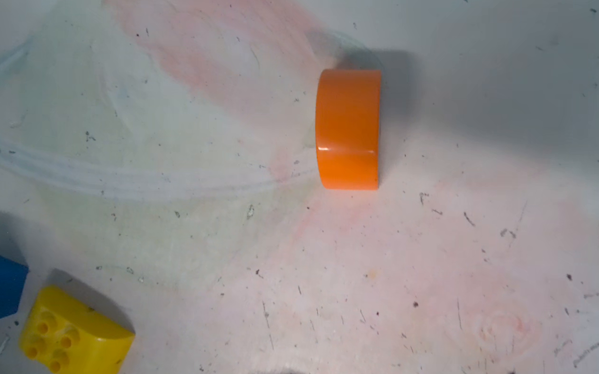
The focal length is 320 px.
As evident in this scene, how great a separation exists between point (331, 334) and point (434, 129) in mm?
143

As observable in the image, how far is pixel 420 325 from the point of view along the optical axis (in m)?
0.193

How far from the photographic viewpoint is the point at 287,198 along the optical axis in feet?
0.714

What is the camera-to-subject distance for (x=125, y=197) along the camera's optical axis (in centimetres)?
24.5

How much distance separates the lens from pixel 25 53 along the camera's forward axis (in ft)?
0.872

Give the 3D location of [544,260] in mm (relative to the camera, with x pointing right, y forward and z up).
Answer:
(156, 175, -44)

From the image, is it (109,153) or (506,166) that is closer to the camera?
(506,166)

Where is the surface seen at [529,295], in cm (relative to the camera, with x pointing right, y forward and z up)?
(14.7, 17.7, -6.5)

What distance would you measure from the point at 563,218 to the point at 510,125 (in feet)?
0.215

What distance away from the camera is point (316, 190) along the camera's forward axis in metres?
0.213

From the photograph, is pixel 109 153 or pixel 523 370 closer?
pixel 523 370

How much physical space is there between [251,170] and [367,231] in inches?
3.37

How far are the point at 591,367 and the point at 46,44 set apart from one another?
414 mm

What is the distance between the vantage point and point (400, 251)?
19.8 centimetres

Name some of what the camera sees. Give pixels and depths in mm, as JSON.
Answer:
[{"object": "orange rounded lego", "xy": [348, 128], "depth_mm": 164}]

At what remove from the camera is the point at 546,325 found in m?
0.174

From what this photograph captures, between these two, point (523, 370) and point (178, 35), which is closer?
point (523, 370)

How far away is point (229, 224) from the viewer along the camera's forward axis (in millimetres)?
227
